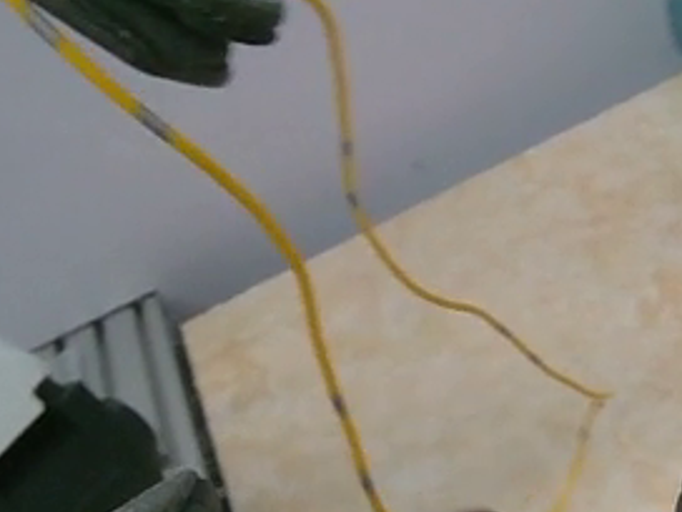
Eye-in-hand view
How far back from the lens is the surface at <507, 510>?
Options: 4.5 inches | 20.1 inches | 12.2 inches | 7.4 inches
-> 20.1 inches
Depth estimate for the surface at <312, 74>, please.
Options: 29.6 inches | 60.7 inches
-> 29.6 inches
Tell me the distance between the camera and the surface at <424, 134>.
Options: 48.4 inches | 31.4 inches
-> 31.4 inches
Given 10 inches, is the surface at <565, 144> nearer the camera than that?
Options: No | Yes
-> No
